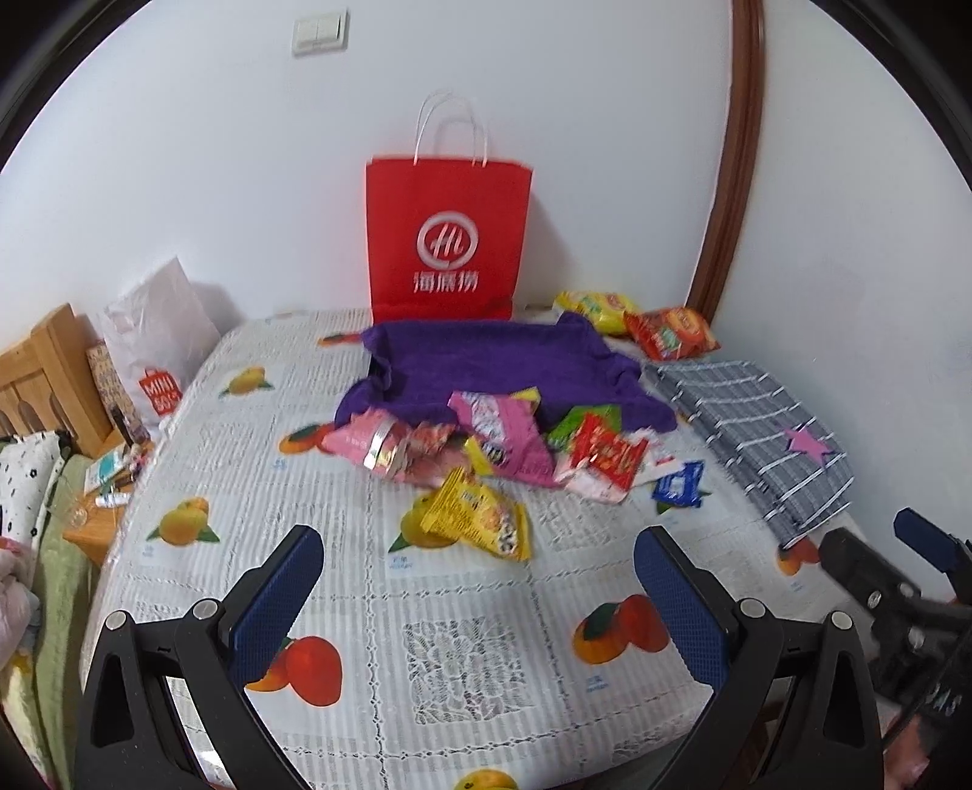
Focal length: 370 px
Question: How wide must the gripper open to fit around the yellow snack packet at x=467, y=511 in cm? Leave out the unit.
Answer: 4.5

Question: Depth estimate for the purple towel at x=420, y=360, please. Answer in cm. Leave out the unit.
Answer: 50.5

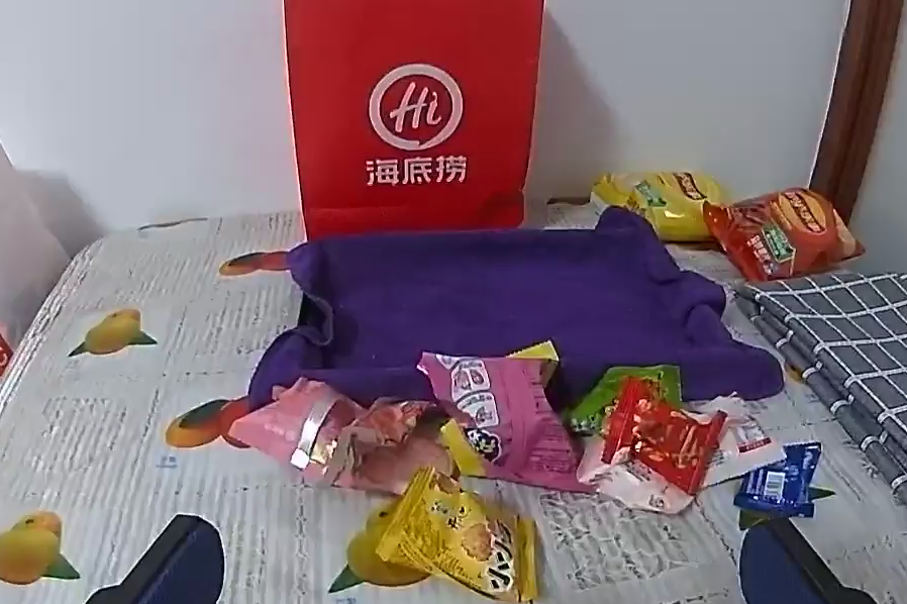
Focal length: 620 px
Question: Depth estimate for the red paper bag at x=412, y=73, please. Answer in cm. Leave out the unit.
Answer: 51.1

